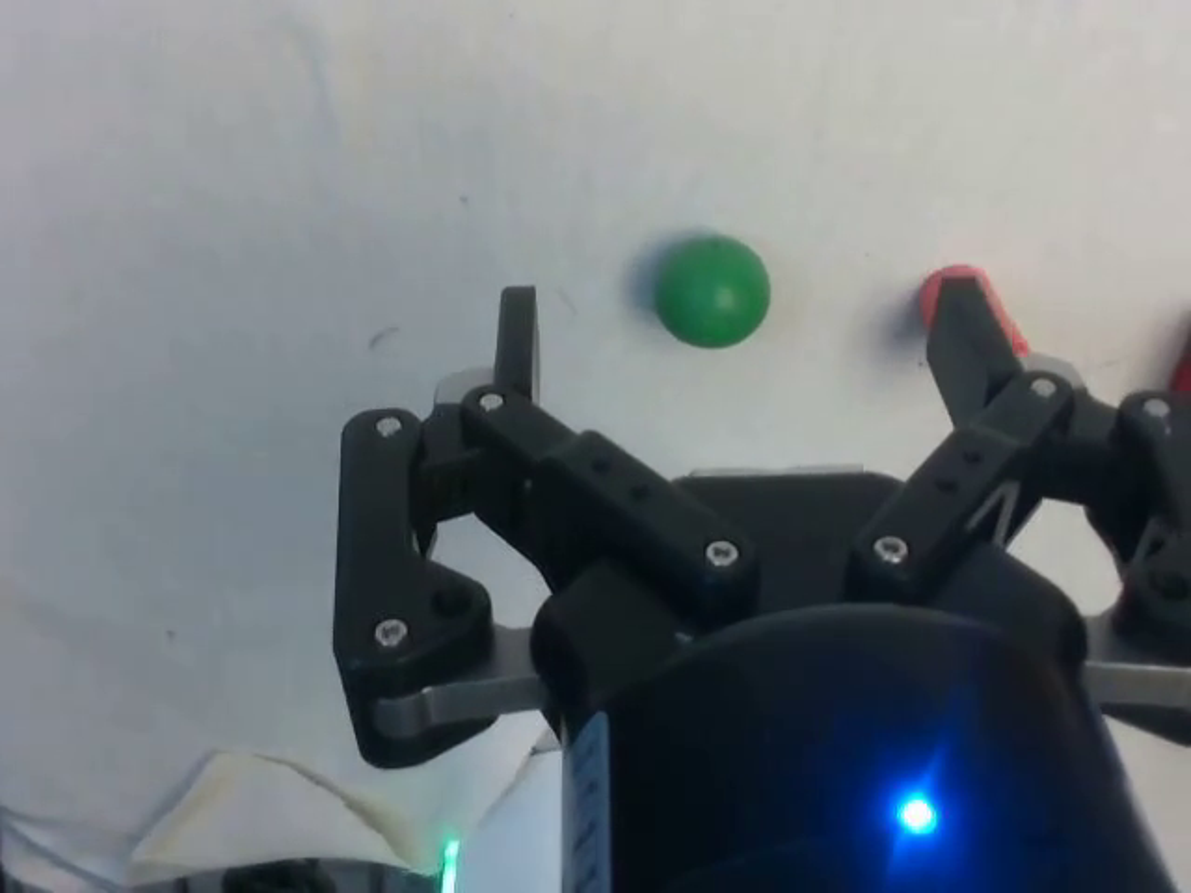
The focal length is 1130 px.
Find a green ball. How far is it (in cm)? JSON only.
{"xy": [713, 279], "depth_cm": 41.4}
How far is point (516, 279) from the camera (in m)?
0.46
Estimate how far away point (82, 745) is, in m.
0.63
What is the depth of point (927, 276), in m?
0.45
